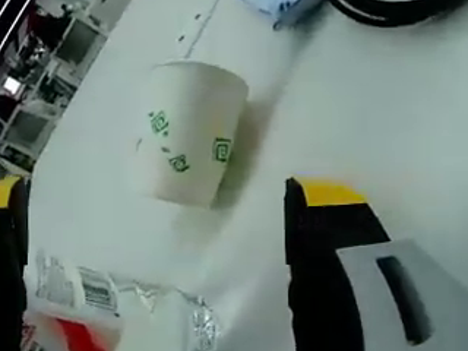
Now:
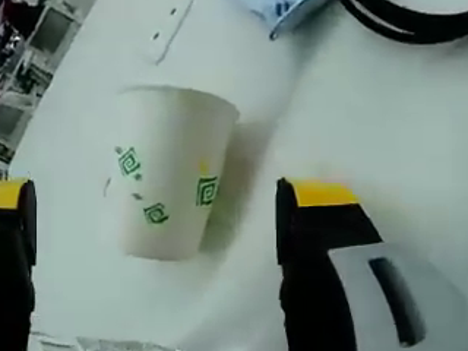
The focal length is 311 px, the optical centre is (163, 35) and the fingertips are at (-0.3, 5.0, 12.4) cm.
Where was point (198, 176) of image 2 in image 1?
[214, 135]
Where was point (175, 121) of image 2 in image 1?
[197, 89]
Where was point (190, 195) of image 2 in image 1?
[208, 150]
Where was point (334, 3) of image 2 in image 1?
[325, 3]
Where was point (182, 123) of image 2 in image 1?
[202, 91]
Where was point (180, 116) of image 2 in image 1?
[200, 85]
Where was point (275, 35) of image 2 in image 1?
[278, 27]
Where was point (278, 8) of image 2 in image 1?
[281, 6]
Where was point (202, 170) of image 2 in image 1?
[218, 131]
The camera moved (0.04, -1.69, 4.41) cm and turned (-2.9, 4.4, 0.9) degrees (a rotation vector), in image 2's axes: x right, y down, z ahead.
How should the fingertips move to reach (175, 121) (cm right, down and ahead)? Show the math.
In image 1: (197, 89)
Lens distortion: small
Without the rotation = (197, 89) rotated by (2.9, -4.4, -0.9) degrees = (174, 72)
Parallax in y = 72 - 121 = -49 px
Pixels from centre = 72 - 35 = 37 px
Depth = (focal length × move down - pixels from centre × move ahead) / parallax = (311 × (-1.69) - 37 × 4.41) / (-49) = (-525.59 - 163.17) / (-49) = -688.76 / (-49) = 14.1 cm
Right of the camera = (x - centre x) × depth / focal length = (175 - 163) × 14.1 / 311 = 0.5 cm
Down from the camera = (y - centre y) × depth / focal length = (121 - 35) × 14.1 / 311 = 3.9 cm
Offset = (right, down, depth) - fingertips = (0.5, 3.9, 14.1) - (-0.3, 5.0, 12.4) = (0.8, -1.1, 1.7) cm
Would the fingertips close on that exact spot? no
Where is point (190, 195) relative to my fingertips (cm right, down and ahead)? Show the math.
In image 1: (208, 150)
Lens distortion: too large to triangulate
Estimated depth ≈ 13.0 cm
Right of the camera ≈ 1.2 cm
Down from the camera ≈ 7.4 cm
Offset = (right, down, depth) - fingertips = (1.2, 7.4, 13.0) - (-0.3, 5.0, 12.4) = (1.5, 2.4, 0.6) cm
Would the fingertips close on that exact spot? no
